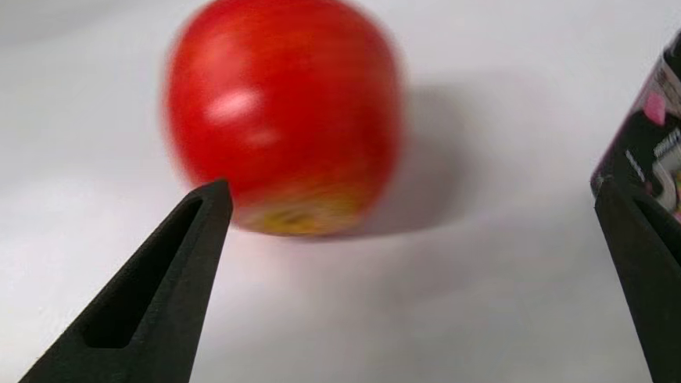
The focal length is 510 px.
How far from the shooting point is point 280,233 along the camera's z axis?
17.7 cm

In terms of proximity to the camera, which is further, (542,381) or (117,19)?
(117,19)

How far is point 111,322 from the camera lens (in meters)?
0.089

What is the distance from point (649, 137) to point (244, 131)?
11.8cm

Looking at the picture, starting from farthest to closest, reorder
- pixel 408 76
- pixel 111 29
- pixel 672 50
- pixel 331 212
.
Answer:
pixel 111 29 > pixel 408 76 > pixel 331 212 > pixel 672 50

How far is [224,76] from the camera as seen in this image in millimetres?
143

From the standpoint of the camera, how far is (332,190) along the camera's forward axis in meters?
0.153

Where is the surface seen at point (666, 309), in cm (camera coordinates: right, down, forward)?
(6.2, 2.2, 9.2)

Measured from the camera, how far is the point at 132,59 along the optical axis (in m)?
0.271

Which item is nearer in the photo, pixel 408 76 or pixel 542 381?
pixel 542 381

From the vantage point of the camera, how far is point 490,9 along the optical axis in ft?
0.893

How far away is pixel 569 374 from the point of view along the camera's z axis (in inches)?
6.44

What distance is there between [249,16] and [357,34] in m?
0.032

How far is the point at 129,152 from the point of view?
23.4cm

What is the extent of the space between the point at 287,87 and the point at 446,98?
11.9cm

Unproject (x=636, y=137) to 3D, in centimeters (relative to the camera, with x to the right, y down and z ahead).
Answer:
(9.2, -1.7, 15.2)

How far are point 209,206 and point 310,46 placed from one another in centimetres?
5.6

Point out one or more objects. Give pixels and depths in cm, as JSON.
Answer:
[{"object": "apple", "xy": [281, 107], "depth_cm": 14.0}]
